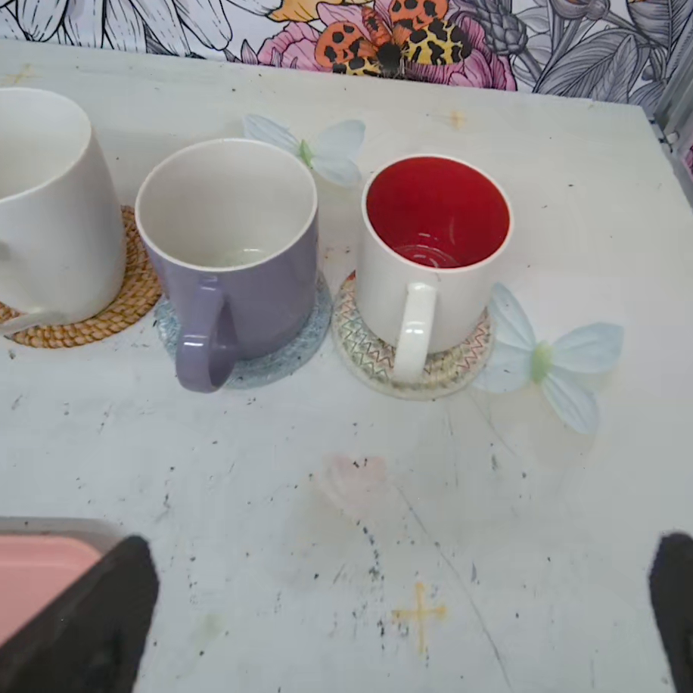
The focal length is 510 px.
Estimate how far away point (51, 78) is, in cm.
43.4
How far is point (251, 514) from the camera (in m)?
0.26
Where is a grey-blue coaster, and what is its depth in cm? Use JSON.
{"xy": [259, 371], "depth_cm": 29.4}
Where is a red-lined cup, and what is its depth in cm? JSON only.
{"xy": [436, 210], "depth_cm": 32.0}
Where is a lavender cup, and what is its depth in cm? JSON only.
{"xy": [229, 197], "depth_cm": 29.7}
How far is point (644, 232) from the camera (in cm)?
41.4
